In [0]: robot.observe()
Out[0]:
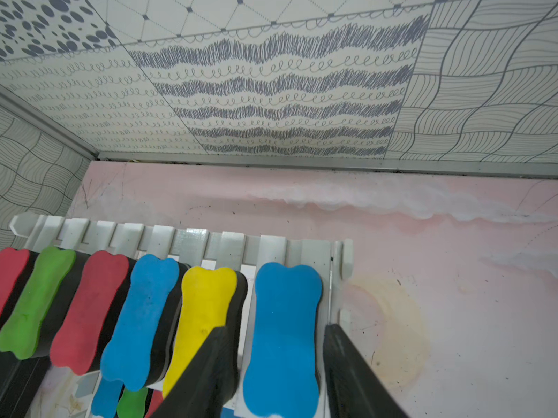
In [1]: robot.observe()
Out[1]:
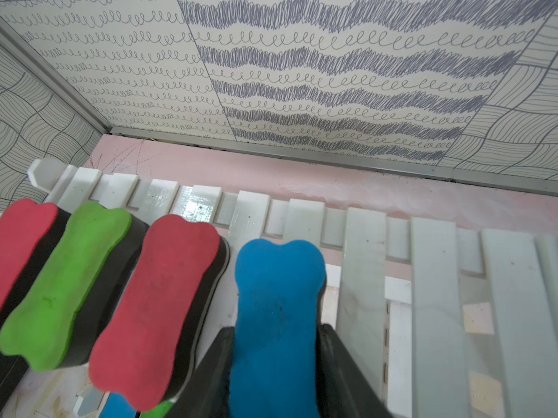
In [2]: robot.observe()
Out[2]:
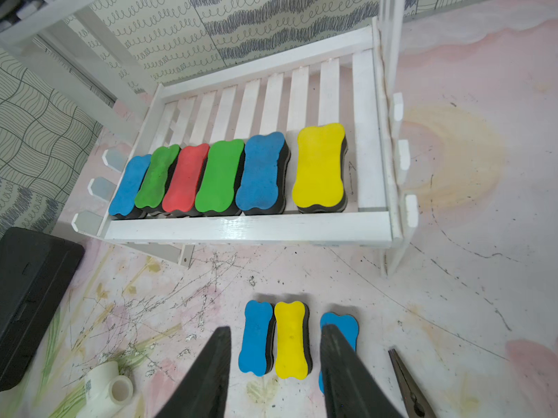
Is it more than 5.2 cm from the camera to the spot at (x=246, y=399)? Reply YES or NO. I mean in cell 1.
YES

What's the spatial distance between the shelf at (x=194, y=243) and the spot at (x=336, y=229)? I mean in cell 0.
approx. 31.7 cm

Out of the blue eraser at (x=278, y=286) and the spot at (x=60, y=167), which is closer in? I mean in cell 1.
the blue eraser at (x=278, y=286)

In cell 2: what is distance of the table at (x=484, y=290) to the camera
approx. 24.1 cm

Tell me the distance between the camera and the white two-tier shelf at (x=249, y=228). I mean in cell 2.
approx. 19.0 cm

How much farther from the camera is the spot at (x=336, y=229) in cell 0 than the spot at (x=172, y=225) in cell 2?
22.7 cm

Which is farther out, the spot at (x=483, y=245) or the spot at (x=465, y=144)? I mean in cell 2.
the spot at (x=465, y=144)

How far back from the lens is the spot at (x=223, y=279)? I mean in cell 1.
approx. 11.9 cm

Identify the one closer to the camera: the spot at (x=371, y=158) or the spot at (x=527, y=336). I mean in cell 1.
the spot at (x=527, y=336)

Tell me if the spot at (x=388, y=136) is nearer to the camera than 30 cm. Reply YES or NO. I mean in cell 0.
NO

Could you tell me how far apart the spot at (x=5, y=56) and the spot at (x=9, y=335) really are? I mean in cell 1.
approx. 61.5 cm

